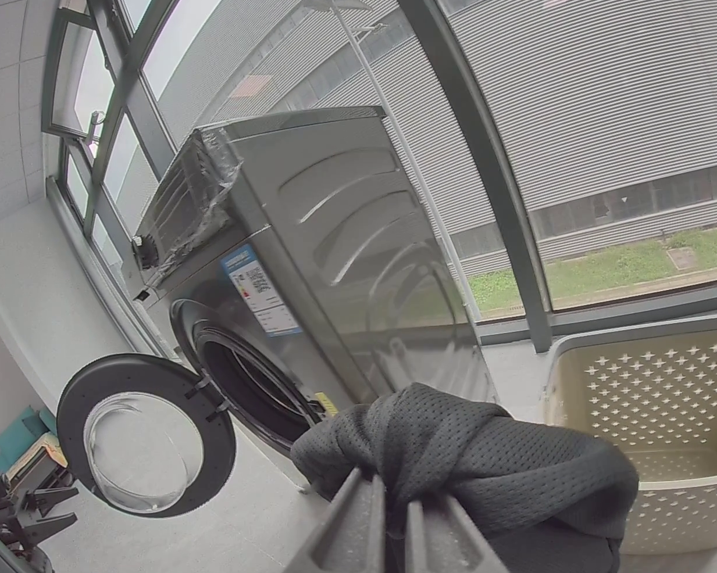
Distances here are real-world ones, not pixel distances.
> How far is the spot at pixel (523, 31) away from the spot at pixel (305, 519)? A rough figure will do.
About 148 cm
> In this image, is the spot at pixel (305, 519) over 34 cm away from the camera?
Yep
> how far away is the spot at pixel (434, 70) from the camera in this shot
A rough figure will do.
About 64 cm
> The spot at pixel (378, 343) or the spot at pixel (186, 167): which one is farther away from the camera?
The spot at pixel (378, 343)
> Is the spot at pixel (657, 194) more than 40 cm from where the picture was taken?
Yep
